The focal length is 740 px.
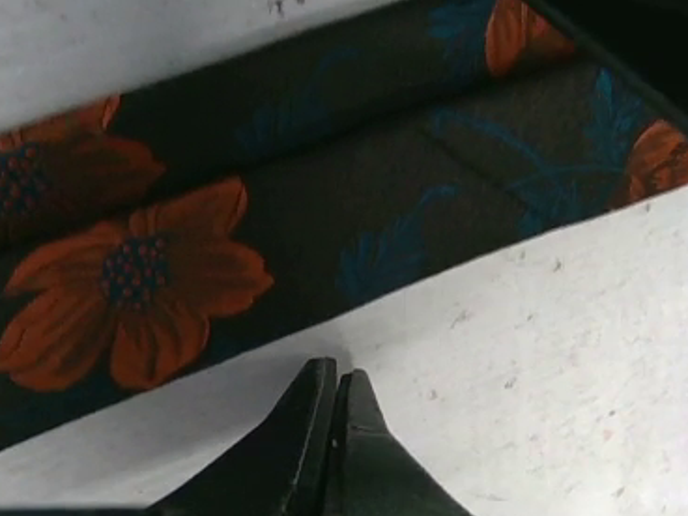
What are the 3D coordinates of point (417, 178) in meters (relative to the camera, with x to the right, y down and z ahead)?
(0.013, -0.013, 0.126)

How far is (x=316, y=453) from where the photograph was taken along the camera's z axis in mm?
96

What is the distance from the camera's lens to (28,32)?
0.346 feet

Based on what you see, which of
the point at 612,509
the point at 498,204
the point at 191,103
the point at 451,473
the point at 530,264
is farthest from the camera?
the point at 612,509

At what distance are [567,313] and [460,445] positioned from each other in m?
0.041

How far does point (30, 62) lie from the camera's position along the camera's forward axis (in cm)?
10.7

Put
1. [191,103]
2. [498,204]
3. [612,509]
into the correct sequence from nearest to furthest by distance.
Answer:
1. [191,103]
2. [498,204]
3. [612,509]

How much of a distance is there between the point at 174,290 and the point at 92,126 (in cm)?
2.8

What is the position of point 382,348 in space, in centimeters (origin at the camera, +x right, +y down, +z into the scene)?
(0.8, 1.9, 15.3)

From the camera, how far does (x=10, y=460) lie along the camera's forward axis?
0.131m

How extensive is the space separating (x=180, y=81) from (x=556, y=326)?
4.03 inches

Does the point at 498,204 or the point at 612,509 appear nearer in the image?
the point at 498,204

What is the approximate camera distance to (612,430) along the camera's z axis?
19.5cm

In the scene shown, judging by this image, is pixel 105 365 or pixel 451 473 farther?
pixel 451 473

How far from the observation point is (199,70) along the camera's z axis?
4.42 inches

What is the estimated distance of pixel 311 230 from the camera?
123 mm

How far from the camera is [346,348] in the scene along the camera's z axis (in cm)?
15.0

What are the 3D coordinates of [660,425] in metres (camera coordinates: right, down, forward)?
(0.089, 0.047, 0.201)

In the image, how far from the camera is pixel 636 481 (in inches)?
8.26

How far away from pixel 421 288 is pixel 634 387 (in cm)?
7.8

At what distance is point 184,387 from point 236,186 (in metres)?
0.045

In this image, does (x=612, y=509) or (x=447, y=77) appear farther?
(x=612, y=509)

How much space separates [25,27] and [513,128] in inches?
3.05
